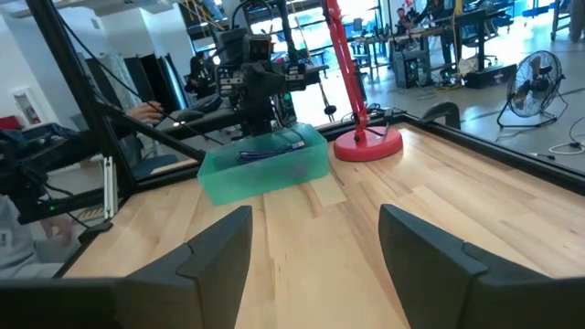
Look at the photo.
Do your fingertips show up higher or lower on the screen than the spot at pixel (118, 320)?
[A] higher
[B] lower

[A]

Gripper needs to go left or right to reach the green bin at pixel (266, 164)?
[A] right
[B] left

[B]

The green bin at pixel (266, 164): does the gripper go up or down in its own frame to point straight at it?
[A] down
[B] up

[A]

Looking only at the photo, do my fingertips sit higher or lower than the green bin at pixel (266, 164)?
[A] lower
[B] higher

[A]

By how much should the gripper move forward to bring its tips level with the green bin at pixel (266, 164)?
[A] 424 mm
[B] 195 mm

[A]

